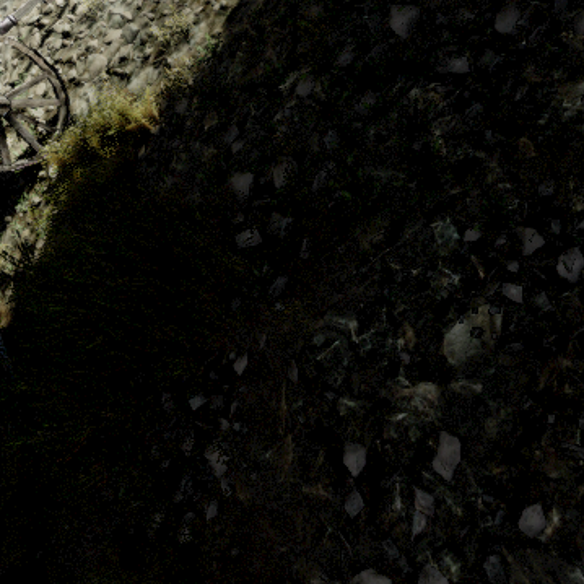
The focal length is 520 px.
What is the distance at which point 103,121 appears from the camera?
458 cm

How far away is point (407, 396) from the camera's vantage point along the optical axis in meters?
2.59

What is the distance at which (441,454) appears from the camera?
94.0 inches

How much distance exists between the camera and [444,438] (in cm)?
239

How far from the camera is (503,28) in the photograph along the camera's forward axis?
9.05 feet

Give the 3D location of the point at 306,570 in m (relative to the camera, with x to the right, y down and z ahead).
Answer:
(0.10, 1.35, 2.69)

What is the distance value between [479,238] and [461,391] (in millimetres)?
777

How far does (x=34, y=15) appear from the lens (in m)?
6.66

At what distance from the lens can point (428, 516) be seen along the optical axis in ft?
7.78

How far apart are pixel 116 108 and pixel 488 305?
363 centimetres

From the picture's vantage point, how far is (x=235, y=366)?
3.29 metres

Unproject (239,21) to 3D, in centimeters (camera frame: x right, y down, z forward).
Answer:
(-40, -226, 431)

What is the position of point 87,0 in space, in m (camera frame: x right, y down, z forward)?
(-2.07, -3.05, 5.65)

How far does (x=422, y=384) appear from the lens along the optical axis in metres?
2.55

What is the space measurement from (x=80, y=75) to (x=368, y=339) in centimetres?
448
